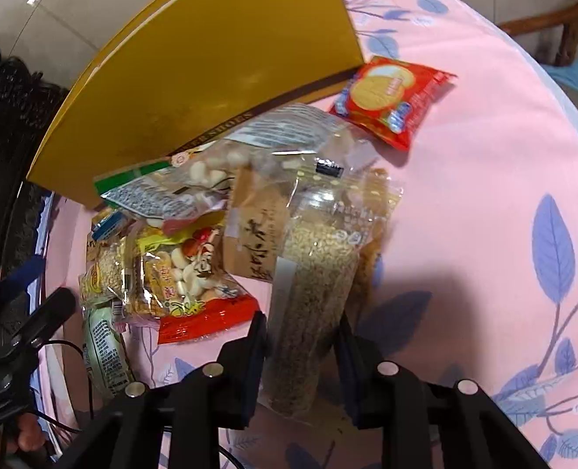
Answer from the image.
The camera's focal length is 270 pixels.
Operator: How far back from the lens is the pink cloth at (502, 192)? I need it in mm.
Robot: 111mm.
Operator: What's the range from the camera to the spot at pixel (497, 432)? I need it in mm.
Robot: It's 39mm away.
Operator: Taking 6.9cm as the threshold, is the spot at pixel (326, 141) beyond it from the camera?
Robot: Yep
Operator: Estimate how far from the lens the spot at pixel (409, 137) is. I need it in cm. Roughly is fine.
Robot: Somewhere near 13cm.
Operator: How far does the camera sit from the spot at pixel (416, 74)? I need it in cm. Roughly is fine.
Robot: About 13cm from the camera.
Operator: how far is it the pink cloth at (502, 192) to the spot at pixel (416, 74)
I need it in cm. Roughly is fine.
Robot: That's roughly 9cm.
